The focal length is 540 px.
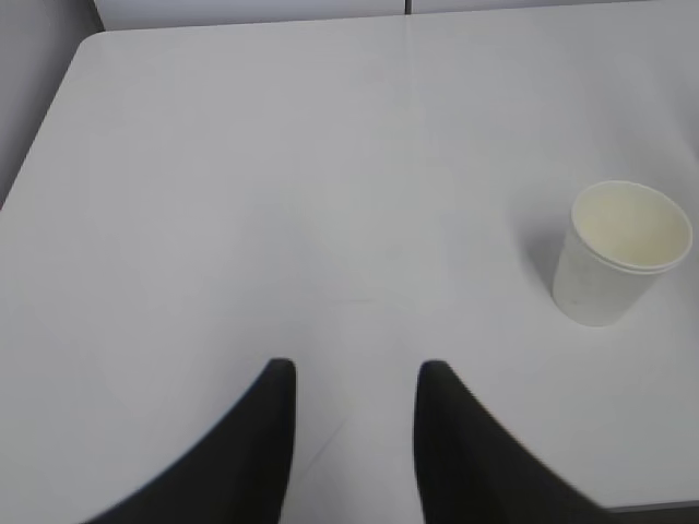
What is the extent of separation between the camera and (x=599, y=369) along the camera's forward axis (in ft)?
1.204

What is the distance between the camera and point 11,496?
0.327 metres

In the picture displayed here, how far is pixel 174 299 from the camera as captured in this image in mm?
415

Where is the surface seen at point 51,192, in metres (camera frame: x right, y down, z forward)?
(-0.269, -0.047, 0.491)

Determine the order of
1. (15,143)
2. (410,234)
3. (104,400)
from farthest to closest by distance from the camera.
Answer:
(15,143), (410,234), (104,400)

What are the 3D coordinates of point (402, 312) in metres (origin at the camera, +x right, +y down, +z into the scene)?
(0.040, 0.051, 0.401)

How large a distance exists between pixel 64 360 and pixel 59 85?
39.2 centimetres

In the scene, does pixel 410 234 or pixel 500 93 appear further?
pixel 500 93

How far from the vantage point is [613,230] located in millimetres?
366

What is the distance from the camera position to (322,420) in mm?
352

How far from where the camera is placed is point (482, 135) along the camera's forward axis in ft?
1.715

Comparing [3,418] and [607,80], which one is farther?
[607,80]

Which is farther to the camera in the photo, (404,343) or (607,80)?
(607,80)

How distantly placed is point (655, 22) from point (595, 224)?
0.416 metres

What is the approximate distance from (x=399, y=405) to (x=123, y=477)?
17.7cm

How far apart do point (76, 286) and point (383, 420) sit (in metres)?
0.260

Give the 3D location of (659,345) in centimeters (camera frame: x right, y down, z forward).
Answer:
(21.5, 7.0, 37.6)

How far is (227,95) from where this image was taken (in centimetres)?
57.8

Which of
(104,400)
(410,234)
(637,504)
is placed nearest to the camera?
(637,504)

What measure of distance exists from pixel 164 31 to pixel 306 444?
0.540 metres

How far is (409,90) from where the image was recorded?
573 mm

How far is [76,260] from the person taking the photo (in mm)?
441

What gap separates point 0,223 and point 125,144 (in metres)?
0.130
